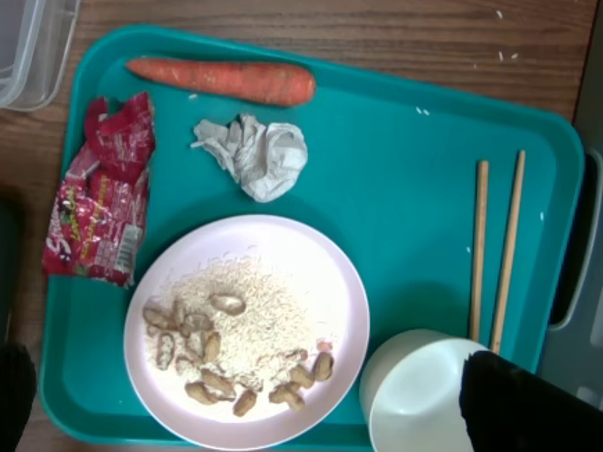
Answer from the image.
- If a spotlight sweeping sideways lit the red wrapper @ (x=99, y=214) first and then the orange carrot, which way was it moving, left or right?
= right
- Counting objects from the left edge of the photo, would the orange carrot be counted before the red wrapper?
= no
